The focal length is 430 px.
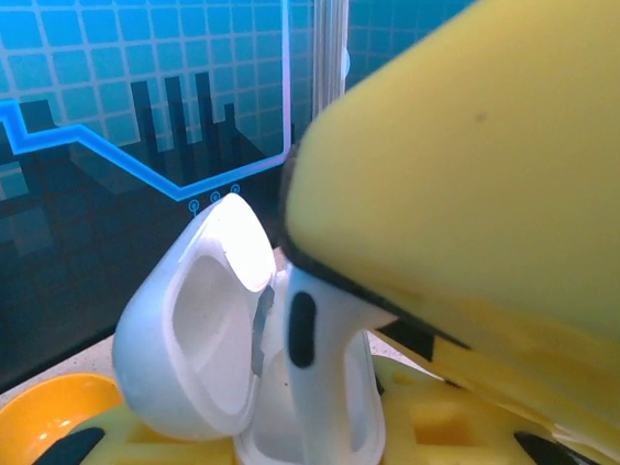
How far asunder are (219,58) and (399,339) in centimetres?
55.2

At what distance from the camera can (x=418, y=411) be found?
0.067 m

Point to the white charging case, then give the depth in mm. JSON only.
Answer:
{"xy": [280, 452], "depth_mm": 57}

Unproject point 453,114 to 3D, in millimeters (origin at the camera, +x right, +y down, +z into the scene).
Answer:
(11, -9, 32)

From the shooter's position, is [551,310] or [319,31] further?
[319,31]

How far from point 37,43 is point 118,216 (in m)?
0.196

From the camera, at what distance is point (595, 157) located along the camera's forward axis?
24mm

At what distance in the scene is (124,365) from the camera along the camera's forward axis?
50 millimetres

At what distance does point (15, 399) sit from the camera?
13.74 inches

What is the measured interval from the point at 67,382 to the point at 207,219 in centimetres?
37.9

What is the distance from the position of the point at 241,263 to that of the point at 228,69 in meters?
0.528

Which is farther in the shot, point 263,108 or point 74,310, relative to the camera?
point 263,108

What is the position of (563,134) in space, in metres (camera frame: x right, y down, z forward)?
(0.015, -0.006, 0.025)

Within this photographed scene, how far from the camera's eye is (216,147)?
580 millimetres

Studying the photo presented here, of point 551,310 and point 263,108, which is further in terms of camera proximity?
point 263,108

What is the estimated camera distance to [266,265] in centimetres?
9.3

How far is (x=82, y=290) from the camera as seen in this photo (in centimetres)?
49.8

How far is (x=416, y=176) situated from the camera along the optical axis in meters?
0.033
